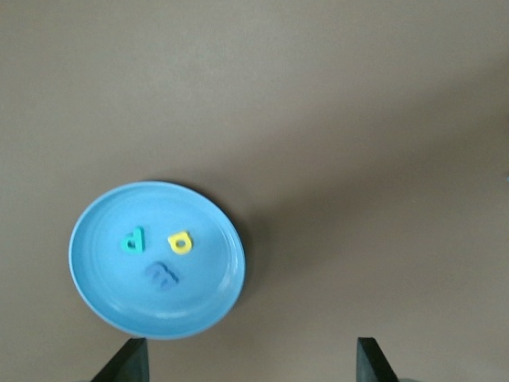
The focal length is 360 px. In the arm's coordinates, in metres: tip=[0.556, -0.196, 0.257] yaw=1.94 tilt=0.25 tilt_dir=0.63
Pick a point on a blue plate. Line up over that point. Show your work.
Blue plate: pixel (105, 281)
Spot straight below the gripper: (251, 192)
Offset right in the picture ≈ -0.179 m
Offset up in the picture ≈ -0.096 m
Picture right, in the arm's axes = (cos(yaw), sin(yaw)) = (cos(1.94), sin(1.94)) = (-0.361, 0.933)
Picture up, in the arm's axes = (-sin(yaw), cos(yaw)) = (-0.933, -0.361)
Move = offset right × picture right + offset up × picture up = -0.179 × (-0.361, 0.933) + (-0.096) × (-0.933, -0.361) = (0.154, -0.132) m
Goal = tip + move = (0.556, -0.196) + (0.154, -0.132) = (0.710, -0.328) m
Length of the move = √(0.154² + (-0.132)²) = 0.203 m
Lined up to begin with (within 0.02 m)? 0.203 ≥ 0.02, so no
